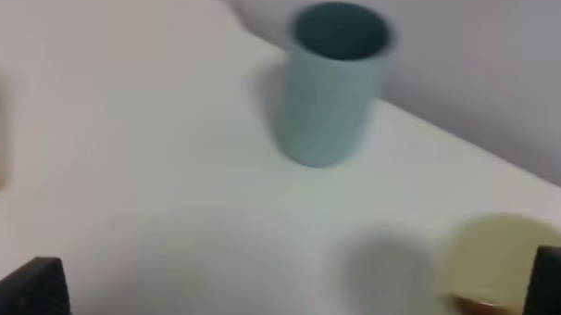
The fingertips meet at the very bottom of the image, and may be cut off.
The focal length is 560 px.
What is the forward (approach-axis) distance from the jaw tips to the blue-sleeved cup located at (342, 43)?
The approach depth from the fingertips to the blue-sleeved cup located at (342, 43) is about 29.8 centimetres.

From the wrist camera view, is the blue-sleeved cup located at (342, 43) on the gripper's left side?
No

